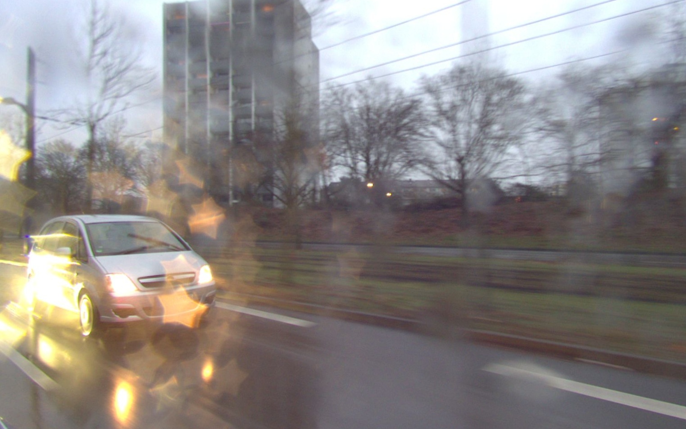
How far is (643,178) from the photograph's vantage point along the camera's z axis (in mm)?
26813

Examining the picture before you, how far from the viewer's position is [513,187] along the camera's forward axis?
32.8 metres

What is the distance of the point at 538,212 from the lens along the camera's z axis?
28311mm

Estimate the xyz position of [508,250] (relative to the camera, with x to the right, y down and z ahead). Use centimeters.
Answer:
(885, 187, 2347)

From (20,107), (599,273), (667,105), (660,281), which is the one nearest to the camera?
(660,281)

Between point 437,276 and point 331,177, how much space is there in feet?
82.7

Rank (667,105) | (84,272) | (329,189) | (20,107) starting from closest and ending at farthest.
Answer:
(84,272), (20,107), (667,105), (329,189)

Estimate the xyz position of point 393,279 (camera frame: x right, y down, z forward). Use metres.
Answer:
(1.21, 1.48, 10.50)

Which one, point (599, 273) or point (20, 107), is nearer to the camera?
point (599, 273)

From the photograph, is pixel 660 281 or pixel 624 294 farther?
pixel 660 281

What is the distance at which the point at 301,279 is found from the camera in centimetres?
1072

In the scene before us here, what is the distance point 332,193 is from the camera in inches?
1410

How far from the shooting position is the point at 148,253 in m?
7.22

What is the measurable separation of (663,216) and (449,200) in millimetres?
14132

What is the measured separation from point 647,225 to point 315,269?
769 inches

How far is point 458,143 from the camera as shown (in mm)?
30103

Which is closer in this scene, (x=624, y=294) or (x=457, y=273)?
(x=624, y=294)

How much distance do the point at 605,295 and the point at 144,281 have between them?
24.6 ft

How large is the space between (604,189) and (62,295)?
32.3 m

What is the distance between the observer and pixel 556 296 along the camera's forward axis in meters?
7.60

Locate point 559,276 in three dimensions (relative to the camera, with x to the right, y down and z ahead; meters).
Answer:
(5.21, 1.44, 10.52)

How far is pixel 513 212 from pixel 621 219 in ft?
20.1

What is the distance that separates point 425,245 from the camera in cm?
2750
